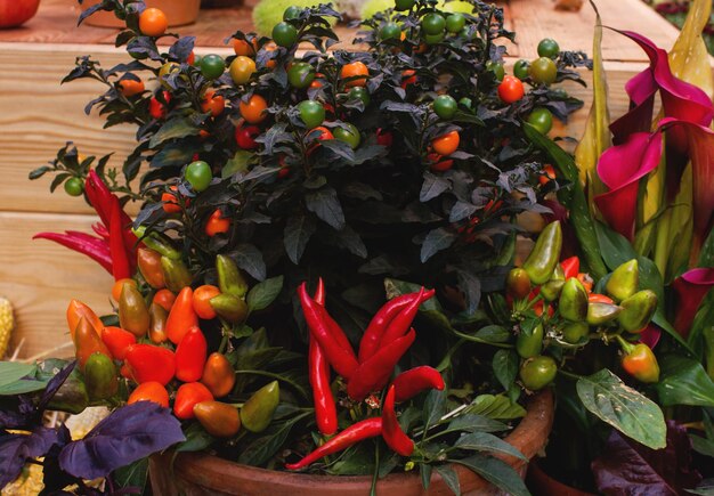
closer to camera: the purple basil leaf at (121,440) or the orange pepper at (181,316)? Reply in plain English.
The purple basil leaf is the nearer one.
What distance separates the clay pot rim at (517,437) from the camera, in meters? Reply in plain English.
The depth is 0.754 meters.
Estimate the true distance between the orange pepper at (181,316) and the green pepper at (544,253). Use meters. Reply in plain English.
Around 0.230 meters, point to point.
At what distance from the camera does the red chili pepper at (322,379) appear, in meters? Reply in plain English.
Roughly 0.753 meters from the viewpoint.
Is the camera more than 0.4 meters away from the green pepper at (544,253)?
Yes.
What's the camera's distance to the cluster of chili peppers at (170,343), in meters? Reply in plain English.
0.776 meters.
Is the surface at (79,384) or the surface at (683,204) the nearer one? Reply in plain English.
Looks like the surface at (79,384).
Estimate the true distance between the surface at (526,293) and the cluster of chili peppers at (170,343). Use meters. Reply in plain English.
Close to 0.226 meters.
